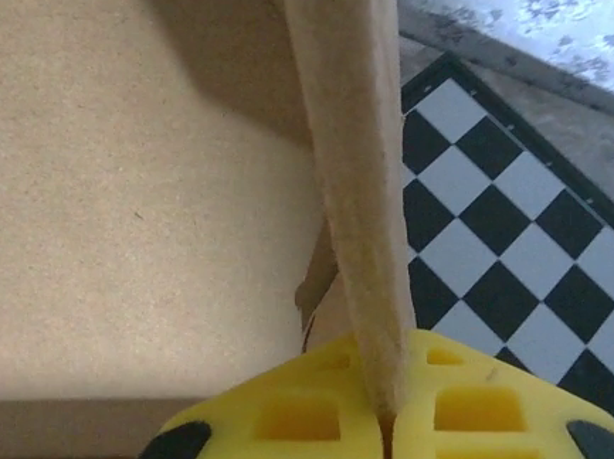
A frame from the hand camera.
**Question:** Where does the black-and-white checkered board @ column 565, row 293 sit, left or right, with respect to the gripper? Reply in plain English.
**Answer:** For alignment with the black-and-white checkered board @ column 565, row 293, the direction of travel is right.

**Question:** How far is the black-and-white checkered board @ column 565, row 293 from me, looking through this camera? Round it. Reply in plain English.
**Answer:** The black-and-white checkered board @ column 565, row 293 lies at roughly 37 cm from the camera.

